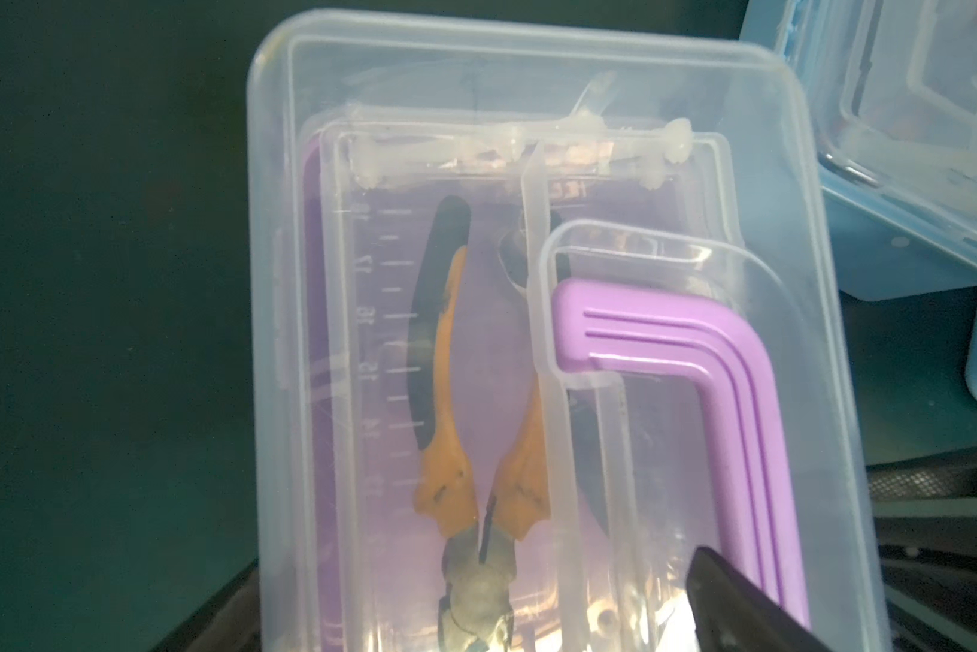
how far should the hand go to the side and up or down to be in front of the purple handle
Right 0.036m, then up 0.044m.

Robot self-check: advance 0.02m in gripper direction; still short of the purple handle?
Yes.

